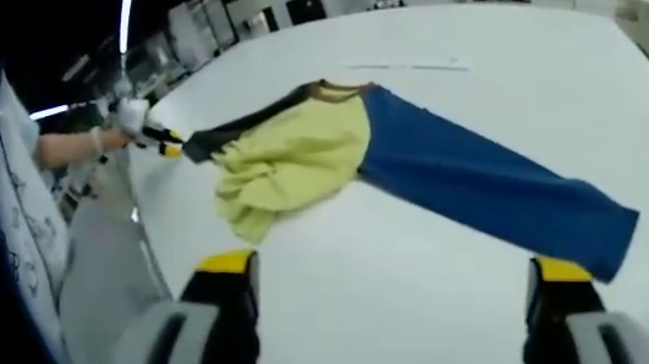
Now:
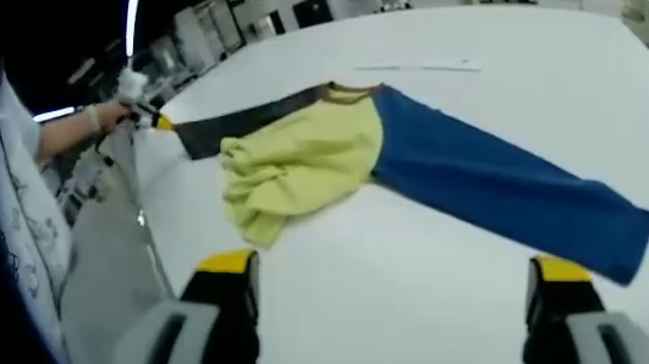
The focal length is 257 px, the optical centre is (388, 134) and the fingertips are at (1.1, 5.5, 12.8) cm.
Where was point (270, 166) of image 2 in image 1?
[261, 163]
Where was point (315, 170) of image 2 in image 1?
[304, 167]
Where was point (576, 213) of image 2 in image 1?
[559, 211]
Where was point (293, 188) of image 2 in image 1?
[283, 185]
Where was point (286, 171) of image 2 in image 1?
[276, 168]
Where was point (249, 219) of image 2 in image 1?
[241, 215]
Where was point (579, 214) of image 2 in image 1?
[563, 212]
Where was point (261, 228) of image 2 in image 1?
[251, 223]
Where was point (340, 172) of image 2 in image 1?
[328, 170]
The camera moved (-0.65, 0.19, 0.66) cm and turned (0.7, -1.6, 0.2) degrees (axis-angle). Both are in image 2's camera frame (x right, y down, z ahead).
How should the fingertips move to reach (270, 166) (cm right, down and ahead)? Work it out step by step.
Same point in image 1: (261, 163)
Lens distortion: small
Corrected for the turn = (261, 163) rotated by (-0.7, 1.6, -0.2) degrees = (270, 166)
Shift in x = 270 - 270 = 0 px, too small to triangulate
Estimated depth ≈ 31.8 cm
Right of the camera ≈ -15.8 cm
Down from the camera ≈ 4.3 cm
Offset = (right, down, depth) - fingertips = (-15.8, 4.3, 31.8) - (1.1, 5.5, 12.8) = (-16.9, -1.2, 19.0) cm
Between the fingers? no
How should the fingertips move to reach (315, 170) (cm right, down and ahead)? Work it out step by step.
Same point in image 1: (304, 167)
Lens distortion: small
Corrected for the turn = (304, 167) rotated by (-0.7, 1.6, -0.2) degrees = (312, 170)
Shift in x = 312 - 315 = -3 px, too small to triangulate
Estimated depth ≈ 31.0 cm
Right of the camera ≈ -9.1 cm
Down from the camera ≈ 4.4 cm
Offset = (right, down, depth) - fingertips = (-9.1, 4.4, 31.0) - (1.1, 5.5, 12.8) = (-10.2, -1.1, 18.2) cm
Between the fingers? no
